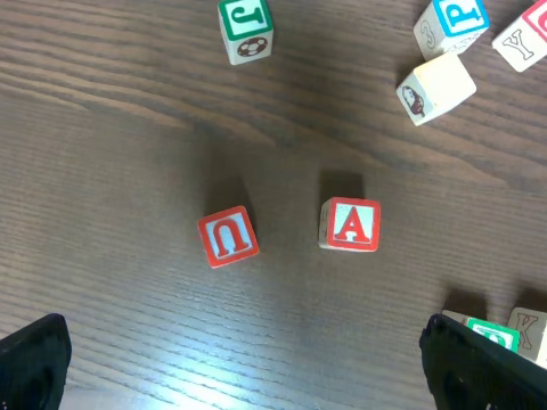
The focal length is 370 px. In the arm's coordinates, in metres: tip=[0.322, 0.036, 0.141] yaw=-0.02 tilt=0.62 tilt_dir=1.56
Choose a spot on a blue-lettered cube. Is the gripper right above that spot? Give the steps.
Blue-lettered cube: at (452, 22)
Spot straight below the gripper: (241, 294)
Error right in the image: about 0.133 m
Error up in the image: about 0.172 m
Image right, in the arm's axes = (cos(yaw), sin(yaw)) = (cos(-0.02), sin(-0.02)) = (1.000, -0.020)
Image up, in the arm's axes = (-sin(yaw), cos(yaw)) = (0.020, 1.000)
Move = error right * image right + error up * image up = 0.133 * (1.000, -0.020) + 0.172 * (0.020, 1.000) = (0.136, 0.169) m
Target = tip + move = (0.322, 0.036) + (0.136, 0.169) = (0.458, 0.205) m
Distance to move = sqrt(0.136^2 + 0.169^2) = 0.217 m
Lined up (within 0.02 m)? 0.217 >= 0.02, so no
